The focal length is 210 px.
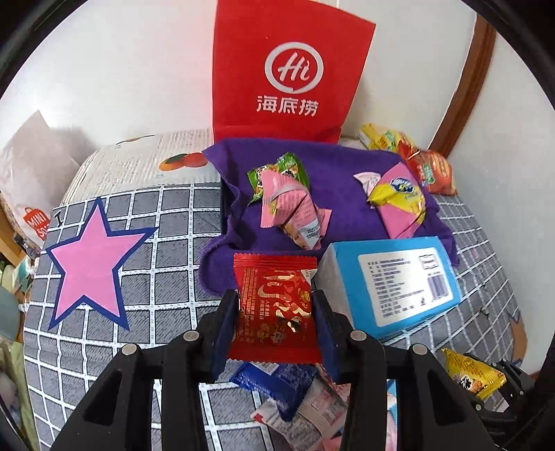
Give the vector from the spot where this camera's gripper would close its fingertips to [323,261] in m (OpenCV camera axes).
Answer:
(0.047, -0.015, 0.064)

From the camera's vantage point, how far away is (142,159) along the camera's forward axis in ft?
0.982

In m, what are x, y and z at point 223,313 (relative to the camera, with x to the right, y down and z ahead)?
(-0.023, 0.034, 0.094)

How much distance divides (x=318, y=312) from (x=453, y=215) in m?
0.457

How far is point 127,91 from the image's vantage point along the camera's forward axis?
0.843 feet

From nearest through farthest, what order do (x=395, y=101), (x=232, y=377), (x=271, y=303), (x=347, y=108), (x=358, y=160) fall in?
(x=271, y=303), (x=232, y=377), (x=347, y=108), (x=358, y=160), (x=395, y=101)

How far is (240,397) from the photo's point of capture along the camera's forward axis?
0.464ft

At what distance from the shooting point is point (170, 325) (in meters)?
0.168

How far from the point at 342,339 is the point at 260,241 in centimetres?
16.4

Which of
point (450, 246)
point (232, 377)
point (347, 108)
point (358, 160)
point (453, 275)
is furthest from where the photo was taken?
point (358, 160)

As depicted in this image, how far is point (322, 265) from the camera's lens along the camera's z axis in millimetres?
195

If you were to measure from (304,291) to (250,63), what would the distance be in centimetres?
28.6

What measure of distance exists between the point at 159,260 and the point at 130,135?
328mm

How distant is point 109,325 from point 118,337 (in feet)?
0.057

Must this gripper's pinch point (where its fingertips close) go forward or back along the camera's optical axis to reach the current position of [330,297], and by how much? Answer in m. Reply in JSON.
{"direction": "forward", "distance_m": 0.048}

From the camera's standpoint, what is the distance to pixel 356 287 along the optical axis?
155 millimetres

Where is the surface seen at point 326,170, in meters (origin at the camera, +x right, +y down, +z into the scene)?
(0.086, -0.115, 0.325)

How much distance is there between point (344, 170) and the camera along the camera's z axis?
1.088ft

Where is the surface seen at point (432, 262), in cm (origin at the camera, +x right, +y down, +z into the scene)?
(16.7, 2.3, 17.8)

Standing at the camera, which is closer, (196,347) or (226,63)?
(196,347)

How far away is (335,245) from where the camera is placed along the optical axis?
0.175 metres

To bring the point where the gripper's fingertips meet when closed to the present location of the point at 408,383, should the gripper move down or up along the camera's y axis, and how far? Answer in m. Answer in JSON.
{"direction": "down", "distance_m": 0.017}

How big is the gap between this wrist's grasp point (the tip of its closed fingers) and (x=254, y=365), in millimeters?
69

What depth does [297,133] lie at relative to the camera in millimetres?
323

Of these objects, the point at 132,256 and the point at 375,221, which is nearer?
the point at 132,256

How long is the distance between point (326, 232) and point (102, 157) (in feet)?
1.405

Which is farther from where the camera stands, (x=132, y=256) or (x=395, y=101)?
(x=395, y=101)
